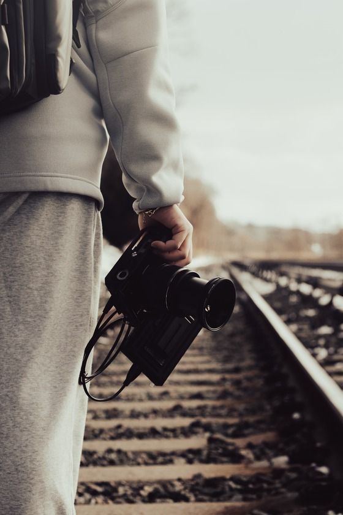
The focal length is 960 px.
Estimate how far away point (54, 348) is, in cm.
123.0
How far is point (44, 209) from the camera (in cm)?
123.7
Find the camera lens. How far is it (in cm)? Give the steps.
Position in the image: (190, 294)
Edges: (142, 278), (233, 309)
Size in pixels = sqrt((233 - 142)^2 + (309 - 278)^2) = 96 px
Actual size: about 13.0 cm
Distance from the camera = focal length * actual size / size in pixels = 960 * 13.0 / 96 = 130.0 cm
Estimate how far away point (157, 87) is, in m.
1.32
